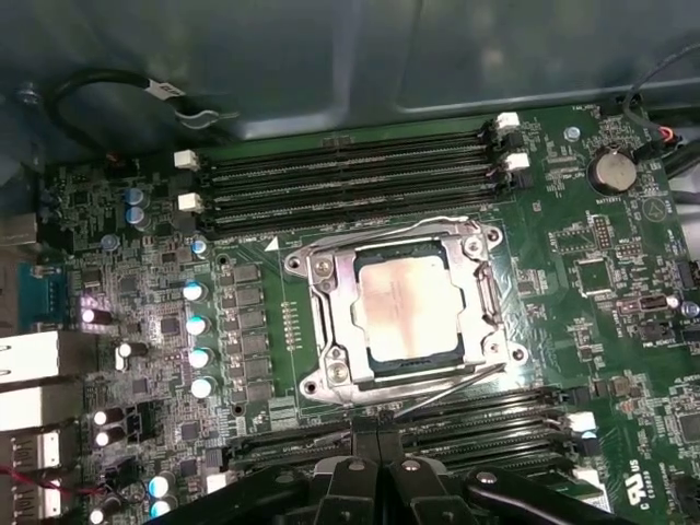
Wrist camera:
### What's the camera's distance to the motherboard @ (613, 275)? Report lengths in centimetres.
21 cm

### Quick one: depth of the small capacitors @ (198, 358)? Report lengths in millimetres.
181 mm

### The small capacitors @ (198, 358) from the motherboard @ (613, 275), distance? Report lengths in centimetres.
19 cm

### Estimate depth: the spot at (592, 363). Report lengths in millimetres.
197 mm

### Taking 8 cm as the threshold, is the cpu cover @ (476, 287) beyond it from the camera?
yes

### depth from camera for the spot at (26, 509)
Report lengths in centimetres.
16 cm

